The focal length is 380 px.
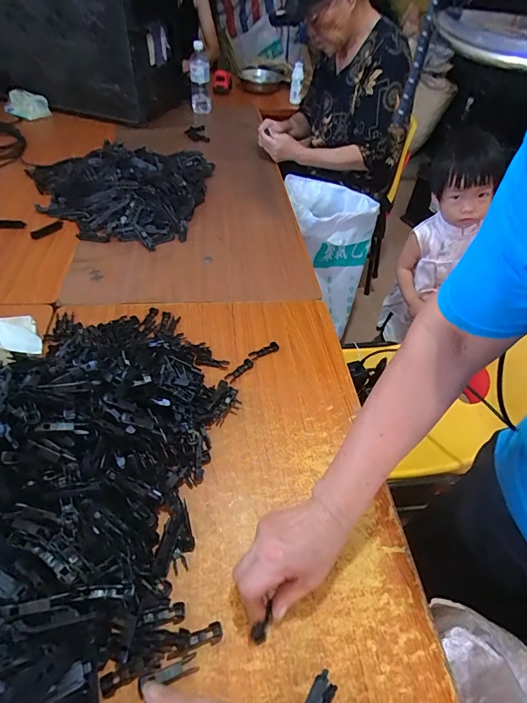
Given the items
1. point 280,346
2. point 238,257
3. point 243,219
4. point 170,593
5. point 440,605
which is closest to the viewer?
point 170,593

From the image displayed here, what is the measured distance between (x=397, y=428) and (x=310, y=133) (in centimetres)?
131.2

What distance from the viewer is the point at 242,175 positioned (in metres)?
1.14

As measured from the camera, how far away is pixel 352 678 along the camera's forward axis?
0.37 m

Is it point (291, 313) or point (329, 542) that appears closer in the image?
point (329, 542)

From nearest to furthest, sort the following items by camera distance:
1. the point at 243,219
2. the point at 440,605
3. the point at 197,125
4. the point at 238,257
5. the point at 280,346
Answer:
the point at 440,605 < the point at 280,346 < the point at 238,257 < the point at 243,219 < the point at 197,125

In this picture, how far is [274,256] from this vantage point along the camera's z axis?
88.1cm

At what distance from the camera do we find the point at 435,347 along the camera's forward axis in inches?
14.35

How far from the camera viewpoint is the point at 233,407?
564mm

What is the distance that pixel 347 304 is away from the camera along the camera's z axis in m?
1.29

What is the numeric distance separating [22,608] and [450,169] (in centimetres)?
103.6

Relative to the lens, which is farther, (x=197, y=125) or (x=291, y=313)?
(x=197, y=125)

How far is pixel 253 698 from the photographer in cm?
35.6

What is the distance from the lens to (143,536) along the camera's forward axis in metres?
0.44

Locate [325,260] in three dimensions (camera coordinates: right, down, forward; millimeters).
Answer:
(195, -287, 1191)

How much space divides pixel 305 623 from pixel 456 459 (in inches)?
18.11

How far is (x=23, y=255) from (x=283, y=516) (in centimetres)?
75.2

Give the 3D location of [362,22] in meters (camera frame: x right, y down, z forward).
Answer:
(0.290, -0.962, 1.102)

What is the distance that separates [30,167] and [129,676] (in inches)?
45.06

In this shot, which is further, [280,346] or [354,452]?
[280,346]

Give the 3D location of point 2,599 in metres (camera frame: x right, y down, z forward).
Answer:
(-0.228, 0.217, 0.330)

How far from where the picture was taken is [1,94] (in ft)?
4.60

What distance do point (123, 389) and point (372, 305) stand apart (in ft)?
4.81
